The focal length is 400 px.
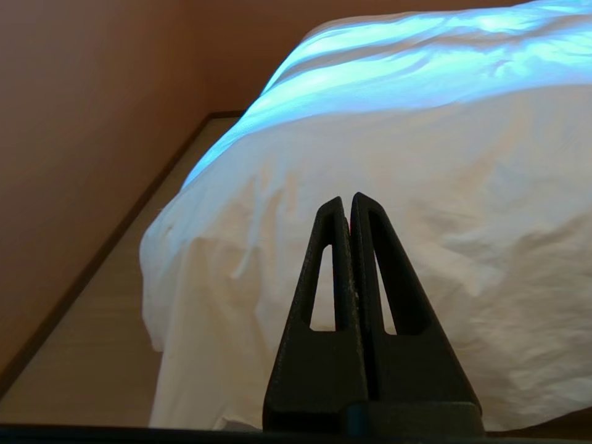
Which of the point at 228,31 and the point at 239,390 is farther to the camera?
the point at 228,31

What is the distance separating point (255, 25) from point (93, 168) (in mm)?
1594

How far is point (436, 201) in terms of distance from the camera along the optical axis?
473 millimetres

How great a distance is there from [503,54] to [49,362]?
143.5 centimetres

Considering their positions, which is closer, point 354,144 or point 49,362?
point 354,144

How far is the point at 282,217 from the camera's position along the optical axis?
0.475 metres

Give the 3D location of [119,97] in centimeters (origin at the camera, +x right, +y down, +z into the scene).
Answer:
(-72.9, -51.9, 171.4)

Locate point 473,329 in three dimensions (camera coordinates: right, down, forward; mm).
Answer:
(204, 123, 449)

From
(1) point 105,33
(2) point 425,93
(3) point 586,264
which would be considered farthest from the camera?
(1) point 105,33

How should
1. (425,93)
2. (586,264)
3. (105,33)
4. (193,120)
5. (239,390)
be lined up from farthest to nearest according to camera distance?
(193,120) > (105,33) > (425,93) > (239,390) > (586,264)

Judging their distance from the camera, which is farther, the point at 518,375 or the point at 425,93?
the point at 425,93

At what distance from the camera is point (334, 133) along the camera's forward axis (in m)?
0.548

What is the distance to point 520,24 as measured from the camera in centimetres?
133.0

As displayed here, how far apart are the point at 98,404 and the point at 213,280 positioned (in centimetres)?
72.2

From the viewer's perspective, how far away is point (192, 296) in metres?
0.489

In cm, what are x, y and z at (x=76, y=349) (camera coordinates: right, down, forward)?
(-60.7, 35.4, 113.7)

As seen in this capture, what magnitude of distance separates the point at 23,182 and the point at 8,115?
0.600 feet

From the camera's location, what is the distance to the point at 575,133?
1.757ft

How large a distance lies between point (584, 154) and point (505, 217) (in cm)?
15.3

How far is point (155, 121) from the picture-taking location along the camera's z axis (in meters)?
2.015

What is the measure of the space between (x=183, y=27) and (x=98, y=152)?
132.1 cm

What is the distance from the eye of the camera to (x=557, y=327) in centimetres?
46.2

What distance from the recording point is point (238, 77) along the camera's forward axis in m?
2.777
